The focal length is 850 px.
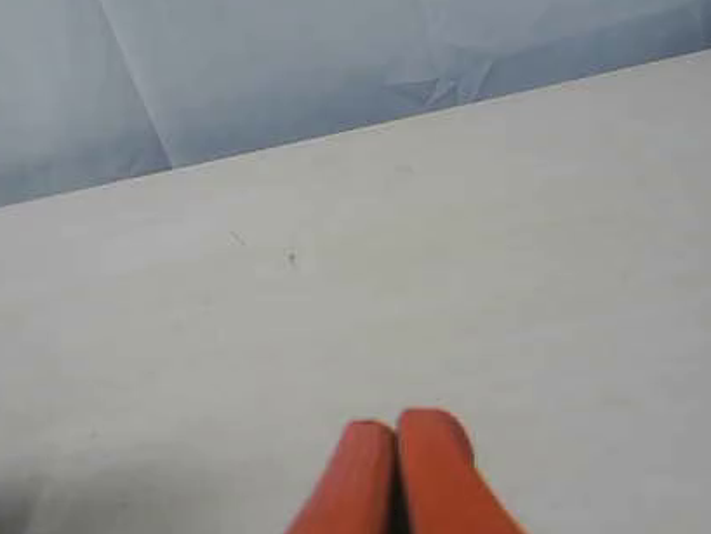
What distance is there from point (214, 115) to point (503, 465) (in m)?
0.441

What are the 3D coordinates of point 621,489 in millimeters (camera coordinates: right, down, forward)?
(102, 85, 327)

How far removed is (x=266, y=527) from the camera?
1.162 feet

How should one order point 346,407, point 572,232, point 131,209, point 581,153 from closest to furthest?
point 346,407 → point 572,232 → point 581,153 → point 131,209

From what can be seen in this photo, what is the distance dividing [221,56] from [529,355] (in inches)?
15.29

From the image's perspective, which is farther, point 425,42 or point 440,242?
point 425,42

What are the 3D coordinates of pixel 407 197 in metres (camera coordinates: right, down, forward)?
(0.034, -0.045, 0.557)

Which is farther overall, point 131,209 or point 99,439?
point 131,209

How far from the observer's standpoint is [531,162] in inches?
21.92

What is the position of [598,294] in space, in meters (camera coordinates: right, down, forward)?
(0.123, 0.014, 0.428)

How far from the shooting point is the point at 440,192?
55.3 centimetres

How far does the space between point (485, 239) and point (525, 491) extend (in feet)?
0.619

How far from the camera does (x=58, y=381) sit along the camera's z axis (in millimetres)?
478

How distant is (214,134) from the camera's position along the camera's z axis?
2.325 feet

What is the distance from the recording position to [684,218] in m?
0.464

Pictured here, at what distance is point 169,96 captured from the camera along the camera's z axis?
0.690m

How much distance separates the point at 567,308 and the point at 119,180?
0.441 meters

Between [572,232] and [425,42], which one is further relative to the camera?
[425,42]

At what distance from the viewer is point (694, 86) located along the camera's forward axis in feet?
1.940

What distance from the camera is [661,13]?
66.1 centimetres

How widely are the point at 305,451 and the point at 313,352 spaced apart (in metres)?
0.070

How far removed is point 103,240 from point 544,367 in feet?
1.133

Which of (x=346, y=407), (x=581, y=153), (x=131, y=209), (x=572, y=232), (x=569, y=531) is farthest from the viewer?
(x=131, y=209)
